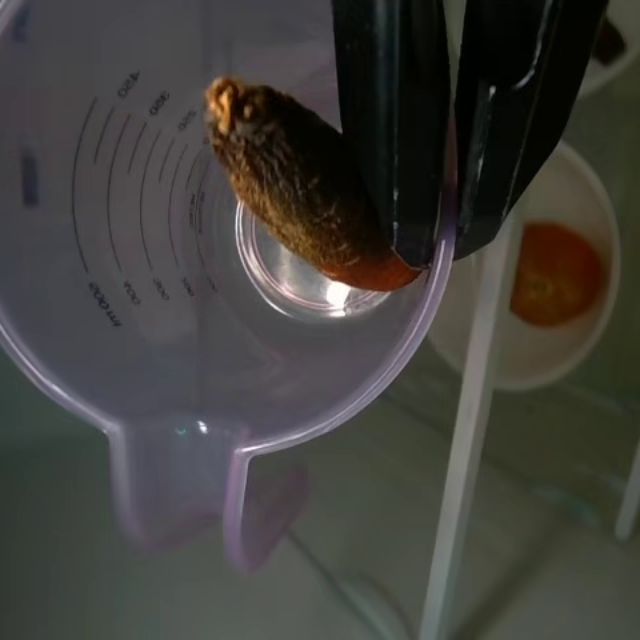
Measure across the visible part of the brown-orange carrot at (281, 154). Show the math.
True size ≈ 4.2 cm
Edges: (237, 79), (360, 288)
Size in the image = √((360 − 237)² + (288 − 79)²) = 243 px
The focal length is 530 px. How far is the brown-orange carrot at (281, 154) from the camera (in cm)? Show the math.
Distance from the camera = focal length × true size / size in the image = 530 × 4.2 / 243 = 9.2 cm
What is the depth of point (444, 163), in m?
0.075
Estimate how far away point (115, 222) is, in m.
0.137
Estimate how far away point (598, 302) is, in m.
0.319
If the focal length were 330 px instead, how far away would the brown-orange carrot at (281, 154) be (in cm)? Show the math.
Distance from the camera = focal length × true size / size in the image = 330 × 4.2 / 243 = 5.7 cm
